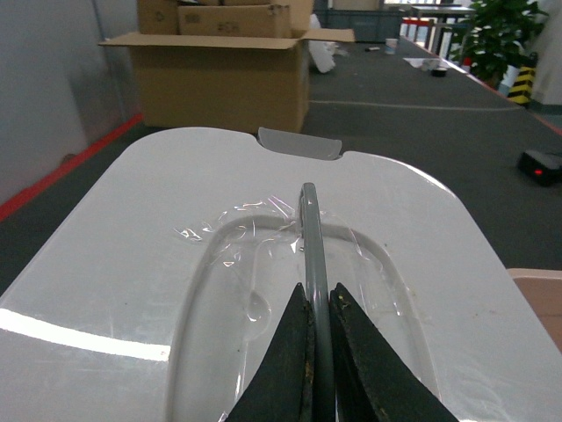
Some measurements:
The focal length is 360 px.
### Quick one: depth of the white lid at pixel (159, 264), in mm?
156 millimetres

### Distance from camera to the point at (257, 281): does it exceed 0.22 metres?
No

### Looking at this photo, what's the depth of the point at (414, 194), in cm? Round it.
21 centimetres

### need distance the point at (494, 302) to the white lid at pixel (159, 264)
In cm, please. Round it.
15 centimetres

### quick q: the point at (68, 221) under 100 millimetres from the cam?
No

